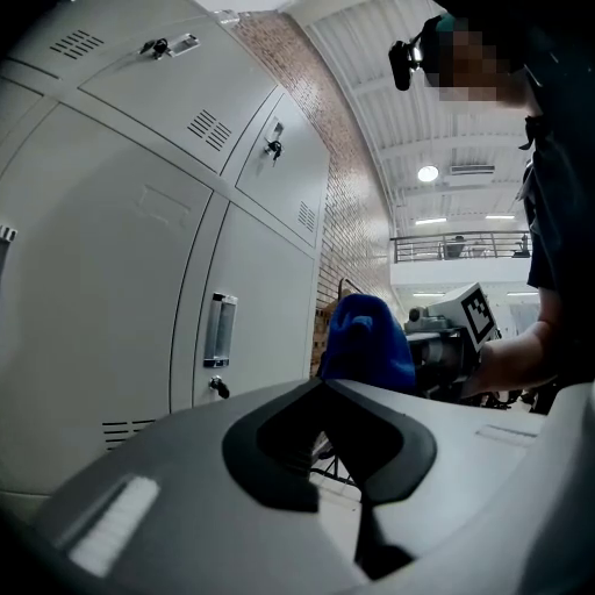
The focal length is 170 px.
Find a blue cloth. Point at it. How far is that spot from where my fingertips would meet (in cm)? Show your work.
Where the fingertips would meet: pixel (334, 376), depth ≈ 11.0 cm
Blue cloth: pixel (366, 344), depth ≈ 13.3 cm
Ahead = object depth - fingertip depth = 13.3 - 11.0 = 2.3 cm
Right of the fingertips ≈ 2.7 cm
Down from the fingertips ≈ -1.5 cm
Straight-line distance = sqrt(ahead^2 + right^2 + down^2) = sqrt(2.3^2 + 2.7^2 + (-1.5)^2) = 3.9 cm
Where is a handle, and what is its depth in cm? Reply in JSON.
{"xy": [222, 310], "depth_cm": 23.6}
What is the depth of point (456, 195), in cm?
357.5
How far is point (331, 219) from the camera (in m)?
1.587
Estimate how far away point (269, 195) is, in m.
0.317
